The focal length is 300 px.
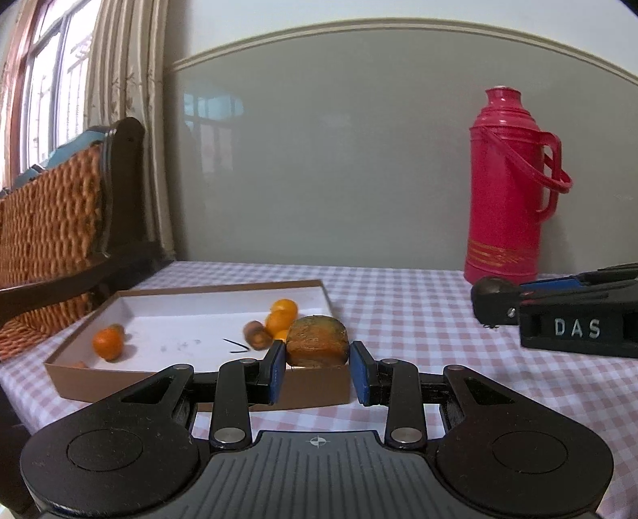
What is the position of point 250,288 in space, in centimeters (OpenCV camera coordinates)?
(-9.8, 4.0, 42.2)

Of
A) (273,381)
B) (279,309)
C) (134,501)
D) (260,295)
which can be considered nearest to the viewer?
(134,501)

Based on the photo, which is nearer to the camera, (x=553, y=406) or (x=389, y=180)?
(x=553, y=406)

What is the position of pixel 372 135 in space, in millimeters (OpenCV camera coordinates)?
(109, -257, 581)

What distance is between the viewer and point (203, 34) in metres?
0.610

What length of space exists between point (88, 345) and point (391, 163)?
2.010 feet

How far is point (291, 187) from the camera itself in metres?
0.652

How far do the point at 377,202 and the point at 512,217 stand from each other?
0.918ft

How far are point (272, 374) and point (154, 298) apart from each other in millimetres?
380

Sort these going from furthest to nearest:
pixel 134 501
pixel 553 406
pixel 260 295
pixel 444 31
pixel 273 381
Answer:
pixel 444 31
pixel 260 295
pixel 553 406
pixel 273 381
pixel 134 501

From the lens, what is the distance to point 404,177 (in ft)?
1.928

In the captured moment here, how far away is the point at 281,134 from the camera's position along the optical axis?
62.5 centimetres

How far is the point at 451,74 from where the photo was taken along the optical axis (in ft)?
1.640

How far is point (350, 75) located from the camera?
554 mm

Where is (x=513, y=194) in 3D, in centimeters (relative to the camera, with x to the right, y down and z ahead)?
(31.6, -10.9, 41.1)

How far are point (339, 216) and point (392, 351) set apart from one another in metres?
0.375

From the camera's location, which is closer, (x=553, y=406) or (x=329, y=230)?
(x=553, y=406)

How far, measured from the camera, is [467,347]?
0.317 metres

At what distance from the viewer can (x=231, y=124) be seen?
25.35 inches

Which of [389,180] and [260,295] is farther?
[389,180]

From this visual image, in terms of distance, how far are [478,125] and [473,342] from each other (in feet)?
1.187

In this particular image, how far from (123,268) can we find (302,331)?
1.976 feet

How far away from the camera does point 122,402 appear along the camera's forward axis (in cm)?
6.2
